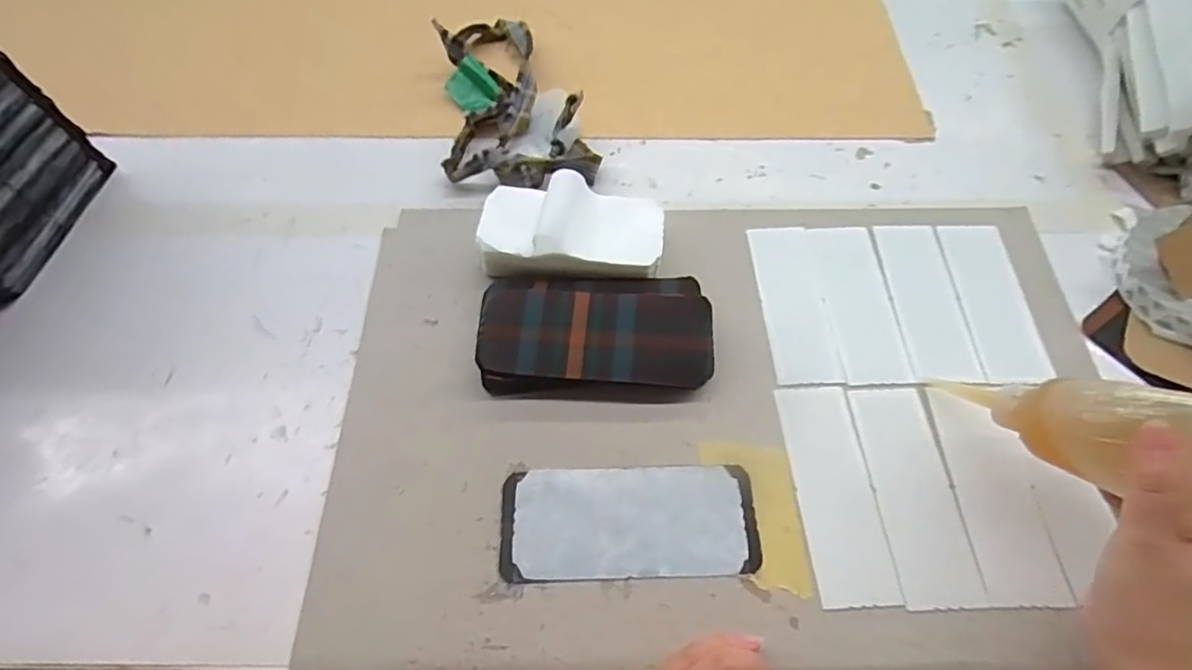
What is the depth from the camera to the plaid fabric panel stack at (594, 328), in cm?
44.5
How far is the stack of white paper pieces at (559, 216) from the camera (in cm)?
47.8
